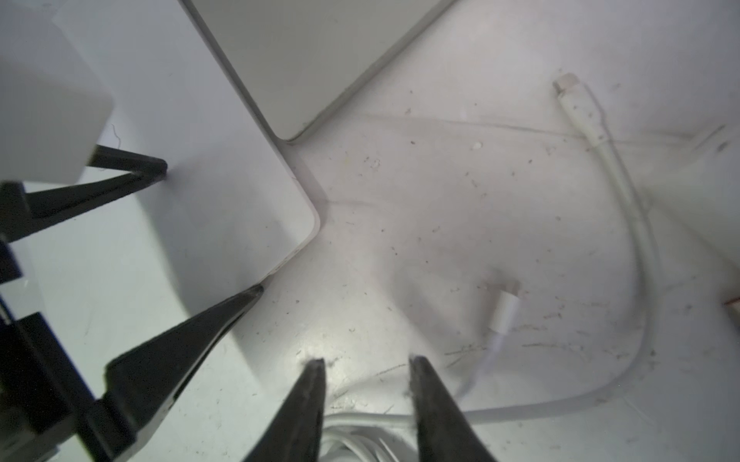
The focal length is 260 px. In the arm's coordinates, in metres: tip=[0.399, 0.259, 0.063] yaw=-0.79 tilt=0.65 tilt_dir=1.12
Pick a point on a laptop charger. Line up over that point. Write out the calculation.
Laptop charger: at (505, 308)
Where the gripper would land: (387, 341)
Gap right in the picture: about 0.056 m
Gap up in the picture: about 0.019 m
Picture right, in the arm's axes = (cos(yaw), sin(yaw)) = (cos(-0.79), sin(-0.79)) = (0.704, -0.710)
Picture up, in the arm's axes = (-sin(yaw), cos(yaw)) = (0.710, 0.704)
Move = gap right * picture right + gap up * picture up = 0.056 * (0.704, -0.710) + 0.019 * (0.710, 0.704) = (0.053, -0.026) m
New position = tip + move = (0.399, 0.259) + (0.053, -0.026) = (0.452, 0.233) m
Length of the move = sqrt(0.053^2 + (-0.026)^2) = 0.059 m
Already lined up (within 0.02 m)? 0.059 >= 0.02, so no
